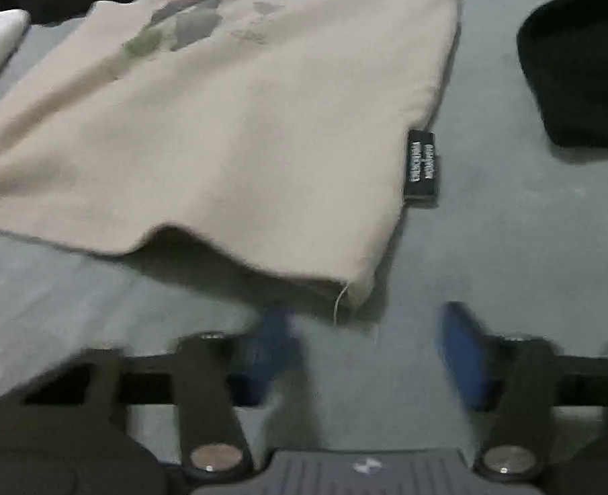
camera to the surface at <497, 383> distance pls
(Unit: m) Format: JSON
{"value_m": 0.087}

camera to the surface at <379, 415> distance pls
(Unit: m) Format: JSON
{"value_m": 0.143}

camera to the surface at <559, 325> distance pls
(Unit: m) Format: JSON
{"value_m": 0.145}

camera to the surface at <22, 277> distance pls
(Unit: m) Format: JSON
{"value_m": 0.214}

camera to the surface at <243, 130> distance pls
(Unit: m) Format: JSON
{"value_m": 0.249}

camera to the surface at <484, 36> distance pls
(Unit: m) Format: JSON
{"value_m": 0.267}

